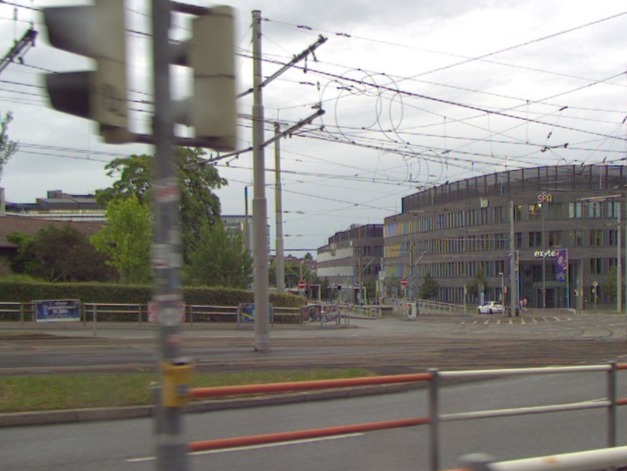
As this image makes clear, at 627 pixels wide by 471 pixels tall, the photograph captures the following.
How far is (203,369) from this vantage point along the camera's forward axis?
45.5 feet

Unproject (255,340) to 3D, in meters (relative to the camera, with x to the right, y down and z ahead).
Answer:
(-1.63, 2.85, 21.06)

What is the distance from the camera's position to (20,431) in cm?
977

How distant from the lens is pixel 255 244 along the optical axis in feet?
69.2

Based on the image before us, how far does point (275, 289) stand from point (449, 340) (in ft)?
63.5

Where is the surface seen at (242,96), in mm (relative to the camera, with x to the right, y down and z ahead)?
(-336, -616, 3599)

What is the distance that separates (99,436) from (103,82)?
6.37 m

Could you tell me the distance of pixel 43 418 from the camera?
1025cm

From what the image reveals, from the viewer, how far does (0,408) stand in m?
10.2

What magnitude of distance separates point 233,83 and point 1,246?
6042 cm

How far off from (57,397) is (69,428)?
850mm

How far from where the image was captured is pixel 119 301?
37.1 m

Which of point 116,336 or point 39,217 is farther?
point 39,217

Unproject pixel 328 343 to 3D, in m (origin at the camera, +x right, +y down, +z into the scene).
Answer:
(0.43, 3.10, 22.24)

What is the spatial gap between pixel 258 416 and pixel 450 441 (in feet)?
9.95

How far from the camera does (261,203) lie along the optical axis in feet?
69.7

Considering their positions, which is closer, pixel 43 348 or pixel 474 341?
pixel 43 348

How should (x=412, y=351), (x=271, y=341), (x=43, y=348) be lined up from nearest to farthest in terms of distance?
(x=43, y=348) → (x=412, y=351) → (x=271, y=341)

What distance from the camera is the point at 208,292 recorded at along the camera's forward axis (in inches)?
1572

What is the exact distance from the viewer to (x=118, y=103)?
3.29 m

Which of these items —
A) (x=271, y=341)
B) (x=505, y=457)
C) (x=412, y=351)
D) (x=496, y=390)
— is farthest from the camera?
(x=271, y=341)

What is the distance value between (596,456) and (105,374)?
849cm
